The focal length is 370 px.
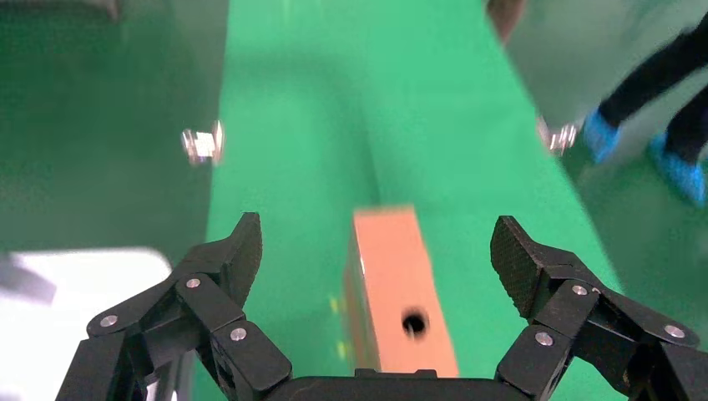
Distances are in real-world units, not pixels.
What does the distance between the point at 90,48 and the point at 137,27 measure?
0.834 feet

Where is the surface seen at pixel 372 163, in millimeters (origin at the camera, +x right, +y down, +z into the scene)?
(29, -74, 652)

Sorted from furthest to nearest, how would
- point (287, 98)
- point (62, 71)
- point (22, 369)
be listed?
point (62, 71), point (287, 98), point (22, 369)

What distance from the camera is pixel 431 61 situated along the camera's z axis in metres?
0.784

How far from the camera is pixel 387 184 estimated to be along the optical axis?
627 millimetres

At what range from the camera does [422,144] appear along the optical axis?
676 mm

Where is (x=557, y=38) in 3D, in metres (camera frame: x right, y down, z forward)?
(1.217, -1.009, 2.186)

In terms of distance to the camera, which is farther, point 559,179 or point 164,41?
point 164,41

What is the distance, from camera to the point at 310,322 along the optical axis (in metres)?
0.503

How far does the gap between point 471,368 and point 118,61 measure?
2078mm

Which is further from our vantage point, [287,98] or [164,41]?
[164,41]

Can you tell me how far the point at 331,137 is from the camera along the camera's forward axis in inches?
27.09

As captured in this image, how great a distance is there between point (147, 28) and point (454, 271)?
6.915 ft

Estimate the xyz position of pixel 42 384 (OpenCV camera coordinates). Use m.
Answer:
(-0.415, 0.238, 0.477)

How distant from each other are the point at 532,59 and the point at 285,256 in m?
2.112

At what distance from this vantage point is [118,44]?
1.846 m

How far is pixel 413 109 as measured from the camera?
71.9cm

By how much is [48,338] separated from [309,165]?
0.458 meters

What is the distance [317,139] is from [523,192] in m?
0.376

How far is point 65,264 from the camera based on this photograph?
1.860ft

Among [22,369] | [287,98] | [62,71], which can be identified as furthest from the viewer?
[62,71]

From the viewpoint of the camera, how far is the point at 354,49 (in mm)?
809
